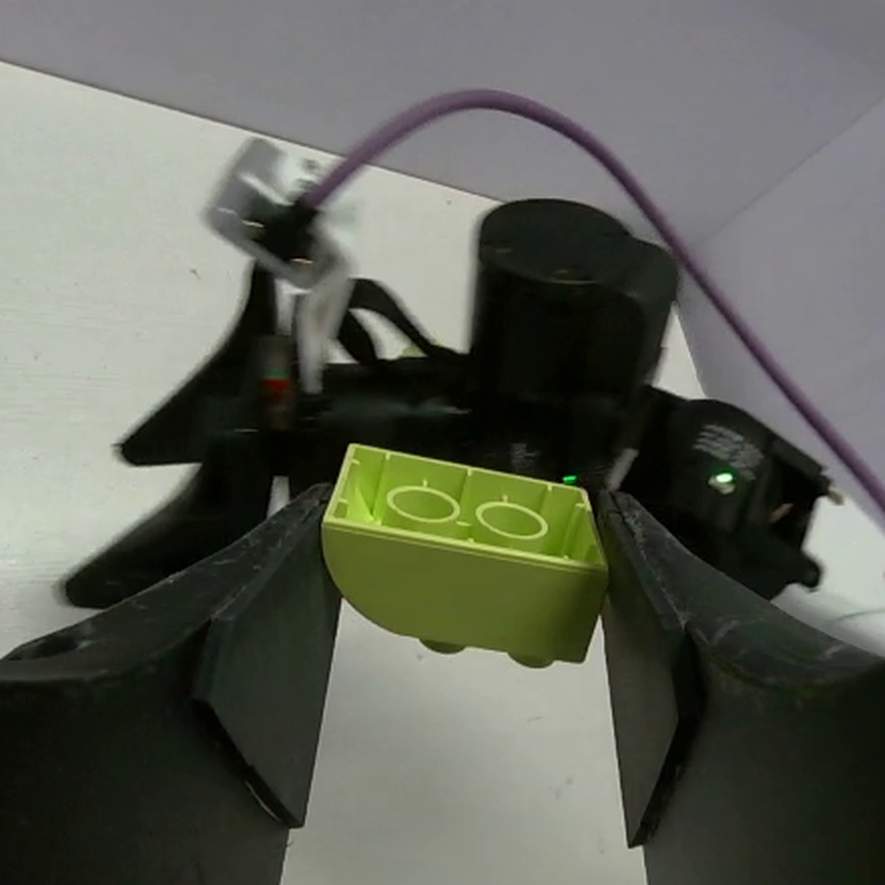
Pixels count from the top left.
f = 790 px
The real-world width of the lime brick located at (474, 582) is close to 3 cm.
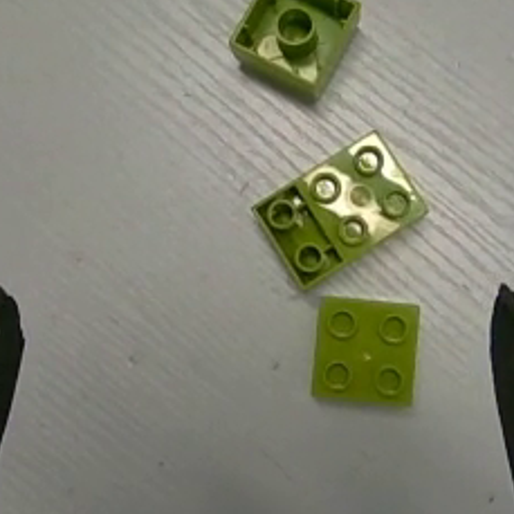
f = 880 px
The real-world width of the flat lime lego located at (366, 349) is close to 3 cm.
